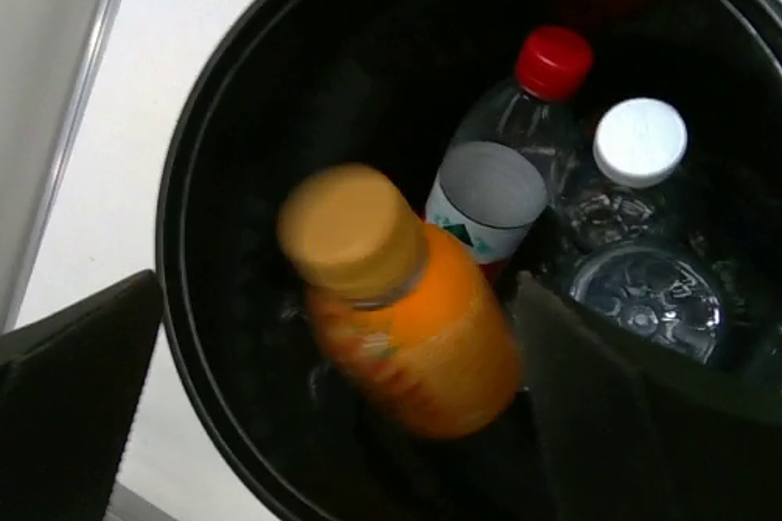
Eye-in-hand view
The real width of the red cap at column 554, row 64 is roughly 2.9 cm.
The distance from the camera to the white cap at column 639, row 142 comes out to 22.3 cm.
